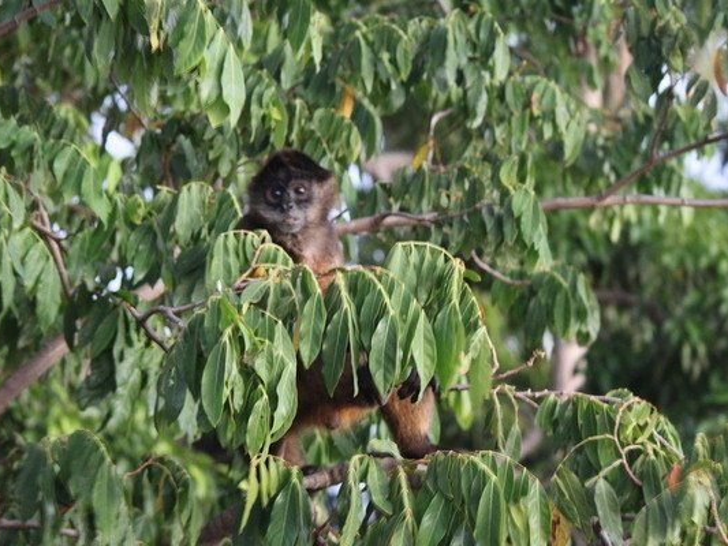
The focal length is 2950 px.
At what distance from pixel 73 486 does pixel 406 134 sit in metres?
13.8

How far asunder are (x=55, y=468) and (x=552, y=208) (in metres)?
4.22

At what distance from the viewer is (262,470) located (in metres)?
7.25

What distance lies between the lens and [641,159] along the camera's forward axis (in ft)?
43.3

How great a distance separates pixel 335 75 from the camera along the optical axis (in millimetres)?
11469

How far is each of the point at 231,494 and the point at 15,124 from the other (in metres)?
2.62

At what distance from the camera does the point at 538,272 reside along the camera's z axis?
1170cm

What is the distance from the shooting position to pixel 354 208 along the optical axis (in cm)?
1207

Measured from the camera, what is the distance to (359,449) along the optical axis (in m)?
10.6

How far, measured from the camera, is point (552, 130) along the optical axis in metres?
11.9

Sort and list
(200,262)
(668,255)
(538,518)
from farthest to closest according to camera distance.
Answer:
(668,255), (200,262), (538,518)

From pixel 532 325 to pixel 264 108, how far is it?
1.73 meters

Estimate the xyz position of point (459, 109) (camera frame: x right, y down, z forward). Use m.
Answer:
(0.40, -0.68, 12.28)

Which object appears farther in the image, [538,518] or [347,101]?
[347,101]

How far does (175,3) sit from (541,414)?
184cm

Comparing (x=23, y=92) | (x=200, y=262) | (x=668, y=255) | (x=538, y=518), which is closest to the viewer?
(x=538, y=518)

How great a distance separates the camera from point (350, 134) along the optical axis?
1166cm

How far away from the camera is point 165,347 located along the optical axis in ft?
28.0

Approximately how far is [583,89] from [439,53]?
885cm

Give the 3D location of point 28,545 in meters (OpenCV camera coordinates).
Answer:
(-1.14, 0.92, 9.96)

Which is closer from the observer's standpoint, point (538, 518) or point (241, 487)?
point (538, 518)

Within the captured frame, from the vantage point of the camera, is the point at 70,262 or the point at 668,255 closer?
the point at 70,262

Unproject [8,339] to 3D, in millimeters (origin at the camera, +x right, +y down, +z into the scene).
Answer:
(-1373, 256, 11395)
